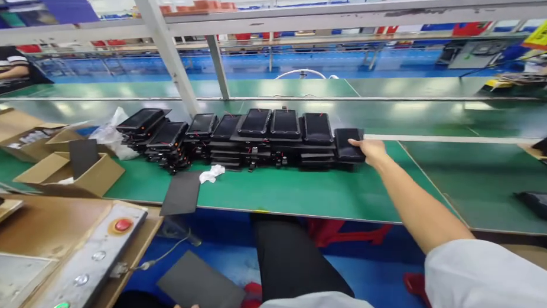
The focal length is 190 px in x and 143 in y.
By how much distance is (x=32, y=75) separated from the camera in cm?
144.0

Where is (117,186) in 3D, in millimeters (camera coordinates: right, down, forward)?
(-635, 176, 707)

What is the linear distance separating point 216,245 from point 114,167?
33.21 inches

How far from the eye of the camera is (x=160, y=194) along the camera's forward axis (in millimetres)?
705

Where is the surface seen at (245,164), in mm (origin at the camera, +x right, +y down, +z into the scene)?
(-102, 47, 655)

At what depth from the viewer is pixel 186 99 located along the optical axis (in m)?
0.62

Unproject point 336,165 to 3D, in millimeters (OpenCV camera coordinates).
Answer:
(210, 49, 681)

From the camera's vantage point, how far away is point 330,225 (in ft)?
3.37

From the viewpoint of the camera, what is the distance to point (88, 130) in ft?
2.27

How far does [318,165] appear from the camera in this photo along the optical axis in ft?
2.21

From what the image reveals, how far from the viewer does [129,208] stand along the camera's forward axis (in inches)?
18.12

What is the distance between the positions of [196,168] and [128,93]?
25.928ft

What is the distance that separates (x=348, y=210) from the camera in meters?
0.67

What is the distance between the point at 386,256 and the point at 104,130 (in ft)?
4.63

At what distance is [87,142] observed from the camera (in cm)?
54.8
